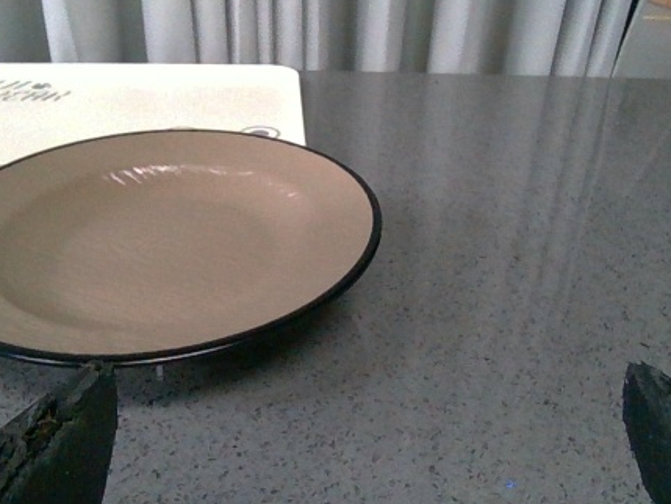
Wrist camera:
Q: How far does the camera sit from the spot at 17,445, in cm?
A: 7.5
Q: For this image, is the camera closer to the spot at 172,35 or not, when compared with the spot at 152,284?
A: no
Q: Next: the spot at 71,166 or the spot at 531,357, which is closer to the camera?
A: spot at 531,357
